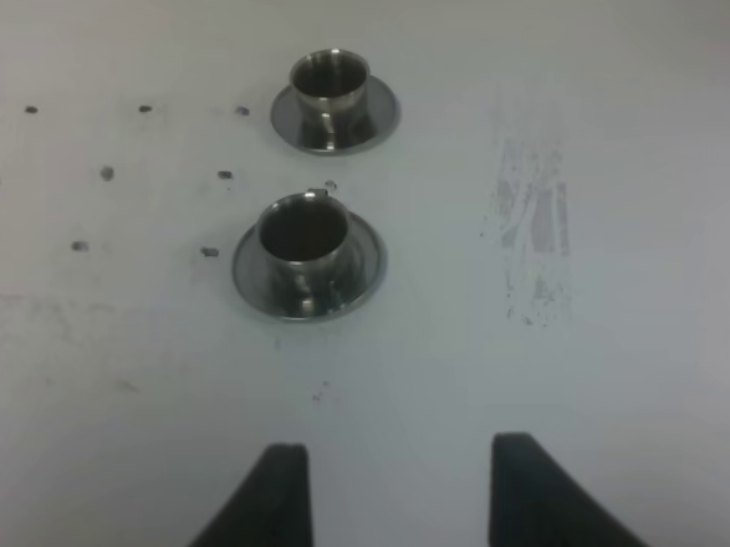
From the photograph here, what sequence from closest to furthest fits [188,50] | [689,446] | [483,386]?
[689,446] → [483,386] → [188,50]

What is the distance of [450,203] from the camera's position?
509 mm

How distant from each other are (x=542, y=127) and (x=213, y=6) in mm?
327

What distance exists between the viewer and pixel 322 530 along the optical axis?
14.45 inches

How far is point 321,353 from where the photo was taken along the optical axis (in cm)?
43.6

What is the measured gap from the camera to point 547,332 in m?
0.43

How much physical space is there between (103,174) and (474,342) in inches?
11.83

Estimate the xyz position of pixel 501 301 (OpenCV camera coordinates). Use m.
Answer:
(0.083, 0.017, 0.452)

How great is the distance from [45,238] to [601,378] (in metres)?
0.37

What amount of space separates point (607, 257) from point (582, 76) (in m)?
0.19

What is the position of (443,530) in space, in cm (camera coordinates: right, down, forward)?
(3.8, 12.5, 36.3)

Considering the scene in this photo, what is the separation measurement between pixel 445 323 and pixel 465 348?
0.02 m

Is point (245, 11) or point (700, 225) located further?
point (245, 11)

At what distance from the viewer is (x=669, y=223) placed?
48.2 cm

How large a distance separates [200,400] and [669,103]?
1.302 ft

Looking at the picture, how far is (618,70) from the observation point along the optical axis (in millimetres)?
589

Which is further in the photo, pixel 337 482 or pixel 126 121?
pixel 126 121

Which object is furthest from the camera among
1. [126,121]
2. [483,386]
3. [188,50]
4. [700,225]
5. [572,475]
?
[188,50]

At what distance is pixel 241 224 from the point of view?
50.9 centimetres

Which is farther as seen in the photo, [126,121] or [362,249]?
[126,121]

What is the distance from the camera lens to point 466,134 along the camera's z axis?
55.3 centimetres

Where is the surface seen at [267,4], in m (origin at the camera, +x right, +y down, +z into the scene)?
(-0.087, -0.242, 0.684)

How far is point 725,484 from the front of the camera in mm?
100
